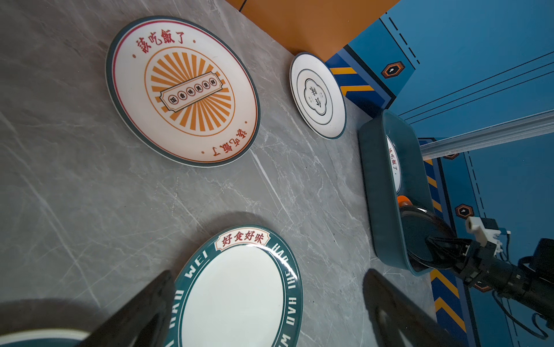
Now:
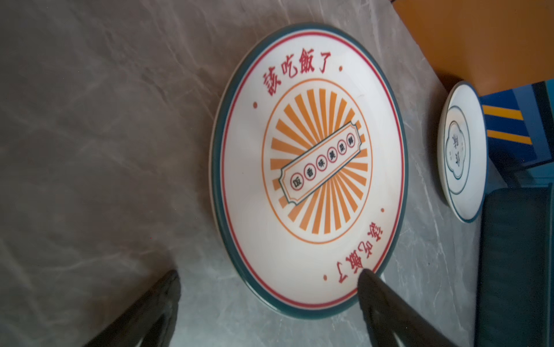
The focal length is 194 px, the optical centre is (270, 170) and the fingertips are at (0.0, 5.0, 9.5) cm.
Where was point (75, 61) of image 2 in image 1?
[26, 35]
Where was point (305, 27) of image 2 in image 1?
[159, 18]
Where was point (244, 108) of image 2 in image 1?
[126, 57]
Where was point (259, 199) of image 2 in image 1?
[146, 105]
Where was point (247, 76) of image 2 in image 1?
[123, 40]
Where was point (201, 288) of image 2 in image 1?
[116, 149]
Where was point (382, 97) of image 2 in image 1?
[231, 58]
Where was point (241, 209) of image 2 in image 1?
[135, 108]
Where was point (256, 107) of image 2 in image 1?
[135, 57]
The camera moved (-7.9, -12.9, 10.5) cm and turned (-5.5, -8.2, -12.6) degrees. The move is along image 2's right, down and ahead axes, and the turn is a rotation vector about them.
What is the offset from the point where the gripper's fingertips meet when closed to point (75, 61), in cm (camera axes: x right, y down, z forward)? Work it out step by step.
Same point in image 1: (26, 35)
Lens distortion: small, but non-square pixels can throw off triangulation
Estimated depth ≈ 8.0 cm
Right of the camera ≈ -8.1 cm
Down from the camera ≈ -4.2 cm
From the fingertips = (right, down, depth) - fingertips = (-8.1, -4.2, 8.0) - (0.0, 5.0, 9.5) = (-8.1, -9.2, -1.5) cm
Is that point where the fingertips would close? no
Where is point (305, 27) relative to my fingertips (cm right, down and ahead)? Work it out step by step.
Same point in image 1: (159, 18)
Lens distortion: small
Corrected for the turn = (159, 18) rotated by (5.5, 8.2, 12.6) degrees = (223, -23)
Parallax in x = 223 - 305 = -82 px
Pixels from centre = 223 - 270 = -47 px
Depth = (focal length × move right - pixels from centre × move ahead) / parallax = (194 × (-7.9) - (-47) × 10.5) / (-82) = (-1532.6 - (-493.5)) / (-82) = -1039.1 / (-82) = 12.7 cm
Right of the camera ≈ 2.3 cm
Down from the camera ≈ -8.7 cm
From the fingertips = (right, down, depth) - fingertips = (2.3, -8.7, 12.7) - (0.0, 5.0, 9.5) = (2.3, -13.7, 3.2) cm
Is that point where the fingertips would close? no
